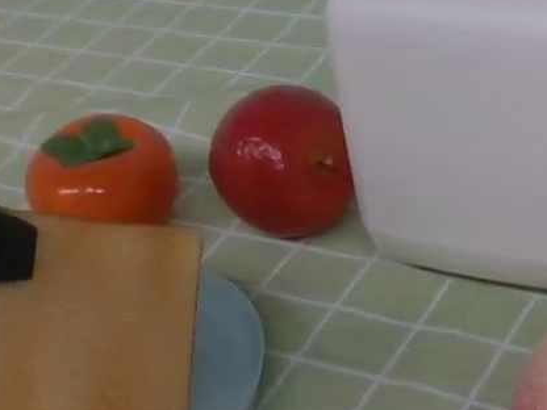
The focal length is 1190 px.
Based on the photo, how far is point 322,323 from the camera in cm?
60.3

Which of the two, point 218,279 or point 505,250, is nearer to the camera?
point 505,250

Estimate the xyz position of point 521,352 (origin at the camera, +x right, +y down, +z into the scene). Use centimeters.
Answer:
(11.6, 6.9, 54.8)

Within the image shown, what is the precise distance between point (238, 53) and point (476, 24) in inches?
15.47

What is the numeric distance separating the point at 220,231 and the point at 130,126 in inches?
3.03

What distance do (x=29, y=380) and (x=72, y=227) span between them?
65 millimetres

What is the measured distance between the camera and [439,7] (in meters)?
0.492

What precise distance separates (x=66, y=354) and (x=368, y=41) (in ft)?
0.602

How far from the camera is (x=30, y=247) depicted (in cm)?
49.3

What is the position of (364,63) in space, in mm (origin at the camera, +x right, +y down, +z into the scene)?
(40, -61, 524)

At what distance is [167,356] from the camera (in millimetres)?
533

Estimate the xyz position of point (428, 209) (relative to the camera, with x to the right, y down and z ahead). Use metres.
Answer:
(0.072, 0.002, 0.556)

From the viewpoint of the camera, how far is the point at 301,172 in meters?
0.625

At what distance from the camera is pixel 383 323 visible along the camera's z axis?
59.1 centimetres

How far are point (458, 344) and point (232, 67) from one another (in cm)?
34.5

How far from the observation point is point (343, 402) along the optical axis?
1.812 feet

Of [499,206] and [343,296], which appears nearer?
[499,206]

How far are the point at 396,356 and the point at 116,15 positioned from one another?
483 millimetres

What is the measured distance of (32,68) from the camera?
0.919m

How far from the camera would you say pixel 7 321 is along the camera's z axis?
19.65 inches
